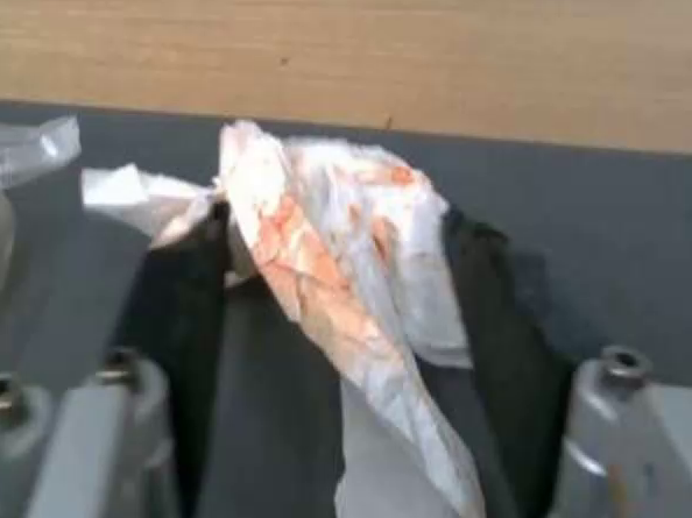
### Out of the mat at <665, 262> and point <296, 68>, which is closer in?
The mat at <665, 262>

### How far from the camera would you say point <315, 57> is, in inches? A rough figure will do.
Around 10 in

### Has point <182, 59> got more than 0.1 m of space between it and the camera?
Yes

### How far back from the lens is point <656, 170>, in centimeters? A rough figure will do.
Around 20 cm

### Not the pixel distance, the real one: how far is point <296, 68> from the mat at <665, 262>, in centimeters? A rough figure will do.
Around 14 cm

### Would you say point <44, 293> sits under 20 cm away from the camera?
Yes

